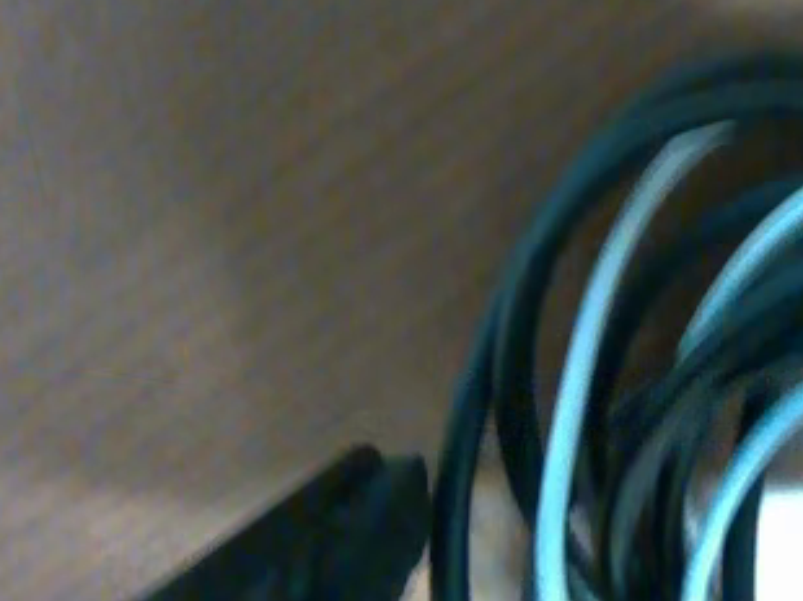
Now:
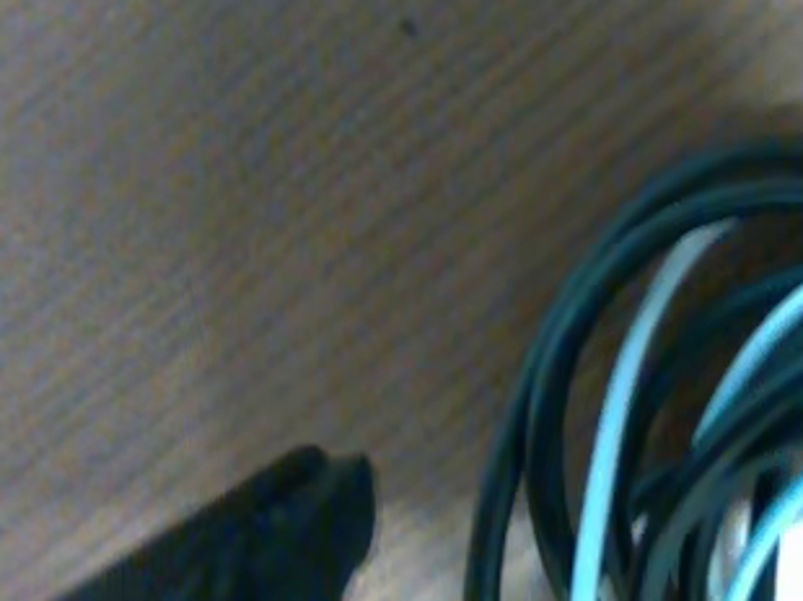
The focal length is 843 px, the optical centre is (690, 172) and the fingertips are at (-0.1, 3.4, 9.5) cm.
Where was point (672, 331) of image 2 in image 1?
[662, 236]
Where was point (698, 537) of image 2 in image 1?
[674, 466]
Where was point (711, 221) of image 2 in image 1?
[704, 124]
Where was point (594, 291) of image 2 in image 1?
[573, 197]
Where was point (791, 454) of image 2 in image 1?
[775, 376]
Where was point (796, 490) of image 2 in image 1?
[779, 417]
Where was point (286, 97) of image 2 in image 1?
out of view
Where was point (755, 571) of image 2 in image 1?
[731, 507]
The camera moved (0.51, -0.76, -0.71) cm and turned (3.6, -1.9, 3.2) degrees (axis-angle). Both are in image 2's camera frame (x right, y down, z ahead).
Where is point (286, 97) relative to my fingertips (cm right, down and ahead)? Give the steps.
Same point in image 1: out of view, so can't triangulate
Estimated depth: about 12.6 cm
Right of the camera = (x - centre x) * depth / focal length = (286 - 690) * 12.6 / 843 = -6.0 cm
Down from the camera = (y - centre y) * depth / focal length = (97 - 172) * 12.6 / 843 = -1.1 cm
Offset = (right, down, depth) - fingertips = (-6.0, -1.1, 12.6) - (-0.1, 3.4, 9.5) = (-5.9, -4.5, 3.1) cm
Between the fingers? no
